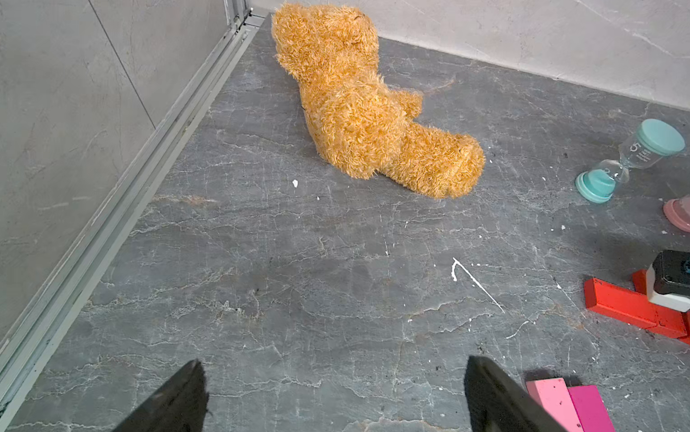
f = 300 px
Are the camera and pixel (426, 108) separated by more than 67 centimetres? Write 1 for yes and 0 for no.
0
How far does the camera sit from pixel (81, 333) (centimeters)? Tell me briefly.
It's about 26 centimetres away.
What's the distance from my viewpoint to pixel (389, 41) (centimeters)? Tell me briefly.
Close to 51 centimetres.
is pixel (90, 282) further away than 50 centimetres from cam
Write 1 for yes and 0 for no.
0
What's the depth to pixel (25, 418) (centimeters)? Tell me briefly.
23 centimetres or so.
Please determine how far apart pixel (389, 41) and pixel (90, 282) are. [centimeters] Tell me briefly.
The distance is about 52 centimetres.
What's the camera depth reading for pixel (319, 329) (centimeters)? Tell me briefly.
The depth is 29 centimetres.
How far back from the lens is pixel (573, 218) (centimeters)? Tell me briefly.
Depth: 38 centimetres.
